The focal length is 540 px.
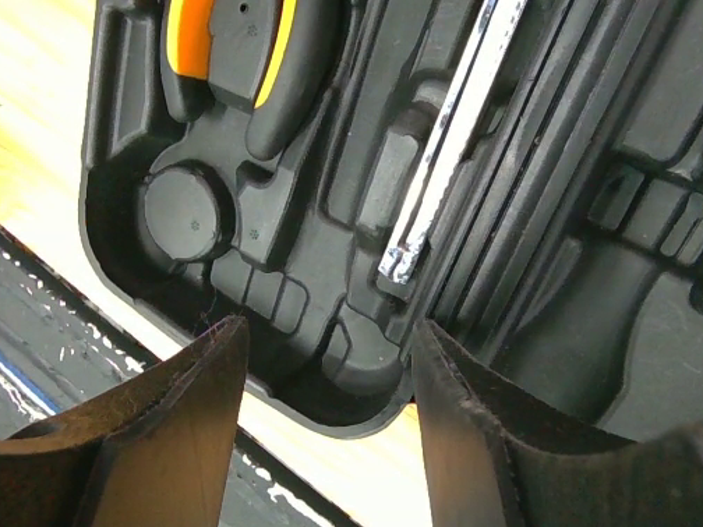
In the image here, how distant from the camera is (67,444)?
0.213 feet

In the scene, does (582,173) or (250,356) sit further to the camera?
(250,356)

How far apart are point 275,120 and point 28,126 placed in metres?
0.158

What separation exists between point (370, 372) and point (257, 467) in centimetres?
8.7

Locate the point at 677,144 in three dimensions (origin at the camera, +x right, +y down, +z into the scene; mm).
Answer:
(75, -27, 124)

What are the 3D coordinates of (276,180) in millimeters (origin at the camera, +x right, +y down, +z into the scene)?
(-25, -27, 178)

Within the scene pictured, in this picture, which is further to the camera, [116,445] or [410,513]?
[410,513]

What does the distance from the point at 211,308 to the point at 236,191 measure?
0.162 ft

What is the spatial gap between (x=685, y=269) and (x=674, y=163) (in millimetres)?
28

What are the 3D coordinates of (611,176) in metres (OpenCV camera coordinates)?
(0.067, -0.023, 0.140)

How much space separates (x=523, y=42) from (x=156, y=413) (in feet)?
0.390

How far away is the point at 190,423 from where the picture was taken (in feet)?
0.324

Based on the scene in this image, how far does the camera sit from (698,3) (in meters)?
0.116

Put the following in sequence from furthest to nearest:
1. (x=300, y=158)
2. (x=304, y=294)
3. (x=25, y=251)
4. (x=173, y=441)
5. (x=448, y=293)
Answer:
(x=25, y=251), (x=304, y=294), (x=300, y=158), (x=448, y=293), (x=173, y=441)

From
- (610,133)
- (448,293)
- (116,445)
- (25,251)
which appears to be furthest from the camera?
(25,251)

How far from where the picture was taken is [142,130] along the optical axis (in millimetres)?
191

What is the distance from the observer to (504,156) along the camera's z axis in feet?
0.444

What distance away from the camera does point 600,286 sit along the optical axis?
0.142 m

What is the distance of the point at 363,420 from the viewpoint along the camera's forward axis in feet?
0.558

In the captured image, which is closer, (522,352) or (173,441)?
(173,441)

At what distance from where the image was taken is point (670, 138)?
0.407 feet

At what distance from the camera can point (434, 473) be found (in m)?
0.112
